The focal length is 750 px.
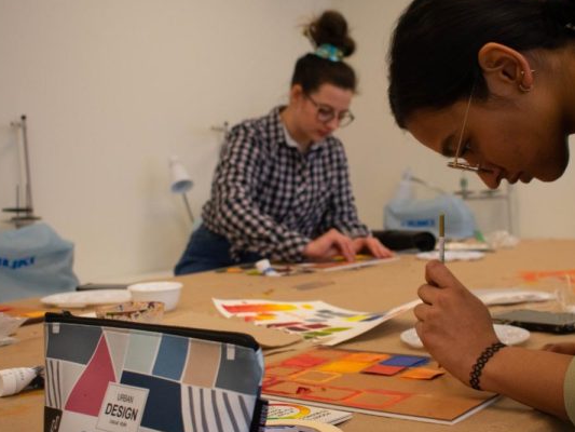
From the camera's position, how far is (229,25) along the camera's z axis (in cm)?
433

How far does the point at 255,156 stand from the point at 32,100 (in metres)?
1.21

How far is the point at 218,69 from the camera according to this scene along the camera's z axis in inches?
167

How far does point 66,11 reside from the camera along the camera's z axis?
11.3ft

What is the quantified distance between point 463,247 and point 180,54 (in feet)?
6.88

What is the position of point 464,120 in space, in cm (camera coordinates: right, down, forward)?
(24, -13, 102)

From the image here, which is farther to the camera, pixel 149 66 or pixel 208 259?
pixel 149 66

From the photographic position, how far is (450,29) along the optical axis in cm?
97

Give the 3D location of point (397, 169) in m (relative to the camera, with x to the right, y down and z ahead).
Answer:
(0.71, -0.30, 4.80)

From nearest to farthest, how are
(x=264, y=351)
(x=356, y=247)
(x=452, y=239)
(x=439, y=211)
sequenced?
(x=264, y=351) < (x=356, y=247) < (x=452, y=239) < (x=439, y=211)

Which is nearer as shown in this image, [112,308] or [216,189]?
[112,308]

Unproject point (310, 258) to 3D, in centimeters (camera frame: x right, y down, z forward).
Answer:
(7, 14, 240)

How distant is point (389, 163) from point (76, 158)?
2109 millimetres

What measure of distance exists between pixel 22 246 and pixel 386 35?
2.92 m

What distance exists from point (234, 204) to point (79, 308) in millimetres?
938

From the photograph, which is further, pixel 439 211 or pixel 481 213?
pixel 481 213

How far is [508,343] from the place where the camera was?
1.10 metres

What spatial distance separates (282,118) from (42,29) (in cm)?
128

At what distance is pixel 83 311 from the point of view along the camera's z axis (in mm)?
1591

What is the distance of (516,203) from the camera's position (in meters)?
4.33

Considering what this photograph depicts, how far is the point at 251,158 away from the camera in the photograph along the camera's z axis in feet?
8.65

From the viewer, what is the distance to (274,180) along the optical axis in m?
2.72

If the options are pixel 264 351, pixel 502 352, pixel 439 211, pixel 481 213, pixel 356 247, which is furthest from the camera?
pixel 481 213
